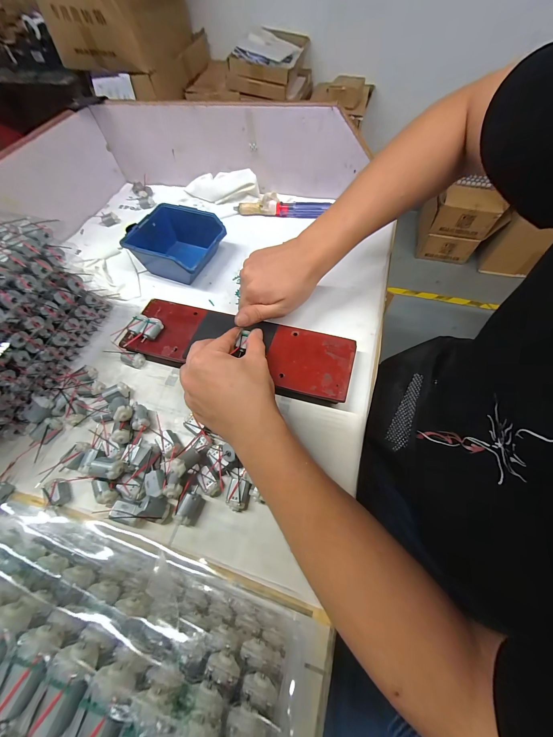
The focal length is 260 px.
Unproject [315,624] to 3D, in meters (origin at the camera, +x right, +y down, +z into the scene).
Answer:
(0.032, 0.210, 0.214)

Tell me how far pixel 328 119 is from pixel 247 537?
57.5cm

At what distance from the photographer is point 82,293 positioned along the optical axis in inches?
13.14

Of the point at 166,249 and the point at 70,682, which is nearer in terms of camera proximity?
the point at 70,682

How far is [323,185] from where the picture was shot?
0.481 m

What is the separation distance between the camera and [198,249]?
1.507 feet

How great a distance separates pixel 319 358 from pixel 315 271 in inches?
4.05

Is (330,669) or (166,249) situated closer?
(330,669)

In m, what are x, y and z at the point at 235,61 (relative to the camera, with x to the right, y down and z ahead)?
(-0.168, -1.257, 1.067)

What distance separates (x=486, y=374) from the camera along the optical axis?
336 millimetres

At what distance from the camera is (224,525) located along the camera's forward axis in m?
0.253

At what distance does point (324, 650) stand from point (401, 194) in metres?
0.435

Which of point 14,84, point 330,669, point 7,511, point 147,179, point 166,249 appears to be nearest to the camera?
point 330,669

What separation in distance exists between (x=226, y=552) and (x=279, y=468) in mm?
114

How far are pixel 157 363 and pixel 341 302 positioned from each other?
0.269 m

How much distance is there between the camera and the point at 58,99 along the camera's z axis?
1175 mm

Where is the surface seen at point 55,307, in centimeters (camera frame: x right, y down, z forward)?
(-26.3, -7.3, 31.1)

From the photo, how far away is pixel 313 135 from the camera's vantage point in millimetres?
421

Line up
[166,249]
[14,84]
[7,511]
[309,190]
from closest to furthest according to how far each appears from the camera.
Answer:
1. [7,511]
2. [166,249]
3. [309,190]
4. [14,84]

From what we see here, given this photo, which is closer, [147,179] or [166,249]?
[166,249]

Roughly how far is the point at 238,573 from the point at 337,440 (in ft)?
0.507

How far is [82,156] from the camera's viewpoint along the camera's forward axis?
0.493 metres

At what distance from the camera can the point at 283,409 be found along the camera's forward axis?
1.006ft
